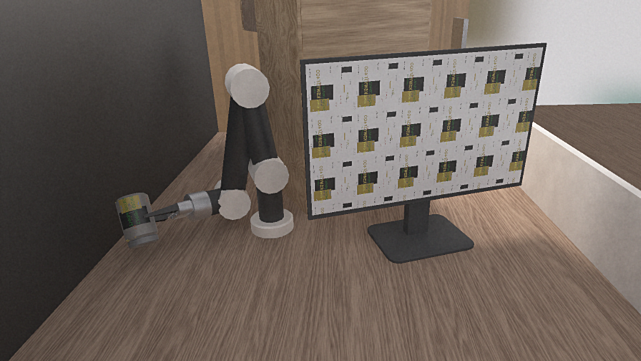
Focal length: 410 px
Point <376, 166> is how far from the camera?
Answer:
~90.4 cm.
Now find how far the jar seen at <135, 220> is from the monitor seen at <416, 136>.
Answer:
~65.0 cm.
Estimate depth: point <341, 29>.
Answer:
~99.5 cm.
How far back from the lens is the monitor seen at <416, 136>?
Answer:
~90.2 cm.
